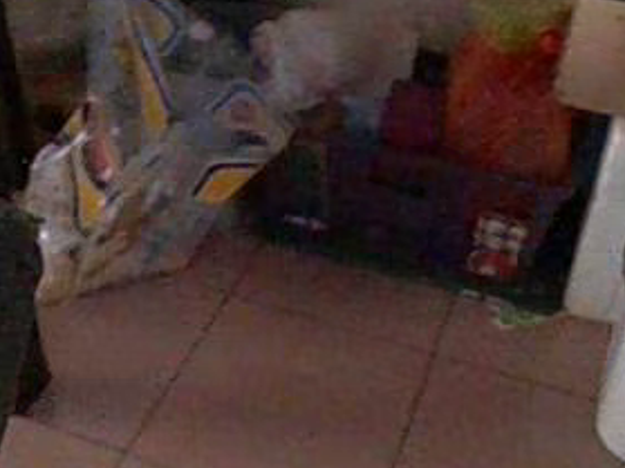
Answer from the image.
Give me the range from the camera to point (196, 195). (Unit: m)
Around 1.079 m.
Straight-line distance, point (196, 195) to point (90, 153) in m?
Around 0.189 m.
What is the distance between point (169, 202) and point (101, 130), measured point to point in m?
Around 0.152 m.
